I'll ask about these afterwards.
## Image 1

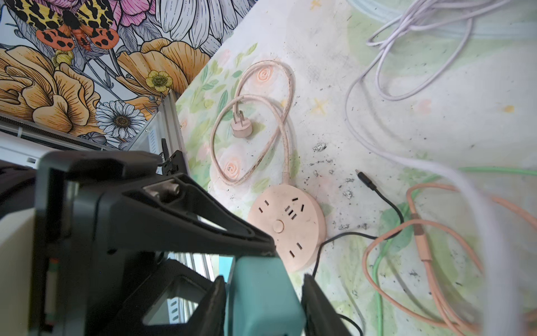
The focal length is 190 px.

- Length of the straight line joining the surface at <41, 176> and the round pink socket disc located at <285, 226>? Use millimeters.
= 200
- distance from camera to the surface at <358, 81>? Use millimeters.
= 248
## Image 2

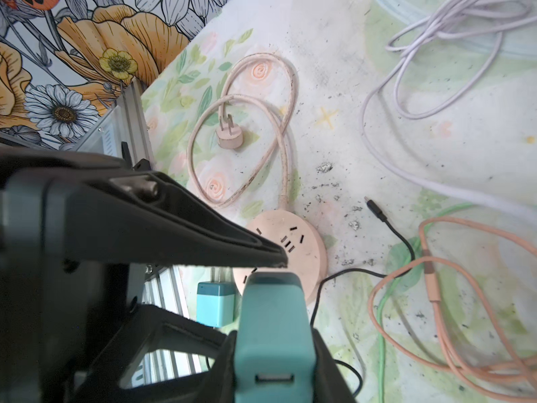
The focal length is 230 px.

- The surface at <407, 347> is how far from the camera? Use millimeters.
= 186
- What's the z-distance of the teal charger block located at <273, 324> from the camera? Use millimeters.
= 77
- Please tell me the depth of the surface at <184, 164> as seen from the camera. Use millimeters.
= 375
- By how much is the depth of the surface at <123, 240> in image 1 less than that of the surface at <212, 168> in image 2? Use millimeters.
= 263
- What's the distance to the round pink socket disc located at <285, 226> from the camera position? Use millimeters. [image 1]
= 228
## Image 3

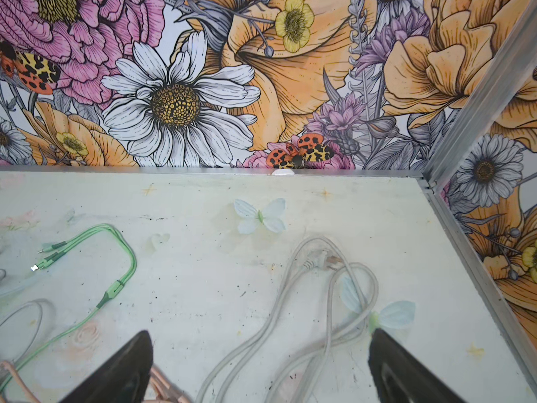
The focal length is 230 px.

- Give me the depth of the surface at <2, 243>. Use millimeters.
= 389
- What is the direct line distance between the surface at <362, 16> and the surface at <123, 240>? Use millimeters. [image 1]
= 363
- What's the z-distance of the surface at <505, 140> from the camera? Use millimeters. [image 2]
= 190
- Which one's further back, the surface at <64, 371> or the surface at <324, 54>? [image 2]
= surface at <324, 54>
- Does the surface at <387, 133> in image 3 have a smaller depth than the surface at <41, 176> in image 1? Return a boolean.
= false
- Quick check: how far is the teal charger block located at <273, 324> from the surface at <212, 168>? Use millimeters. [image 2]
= 291
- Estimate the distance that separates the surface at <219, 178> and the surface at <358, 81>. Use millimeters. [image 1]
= 263
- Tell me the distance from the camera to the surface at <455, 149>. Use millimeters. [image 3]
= 477
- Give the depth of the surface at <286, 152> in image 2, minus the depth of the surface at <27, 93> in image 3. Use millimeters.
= -153
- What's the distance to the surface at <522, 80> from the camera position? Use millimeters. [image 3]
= 379
